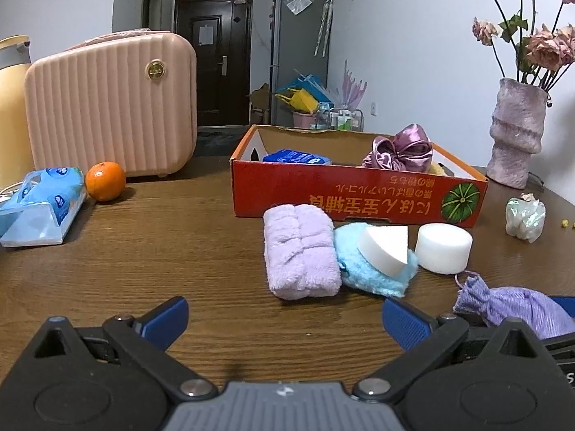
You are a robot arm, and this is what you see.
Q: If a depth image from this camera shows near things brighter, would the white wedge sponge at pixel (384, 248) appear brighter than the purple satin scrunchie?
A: Yes.
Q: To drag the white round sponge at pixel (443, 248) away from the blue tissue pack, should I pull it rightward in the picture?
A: Yes.
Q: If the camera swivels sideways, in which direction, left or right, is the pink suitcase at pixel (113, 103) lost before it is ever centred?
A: Right.
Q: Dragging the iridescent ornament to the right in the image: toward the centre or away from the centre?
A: Away from the centre.
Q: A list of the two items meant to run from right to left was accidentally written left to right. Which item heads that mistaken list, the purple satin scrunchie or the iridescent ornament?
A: The purple satin scrunchie.
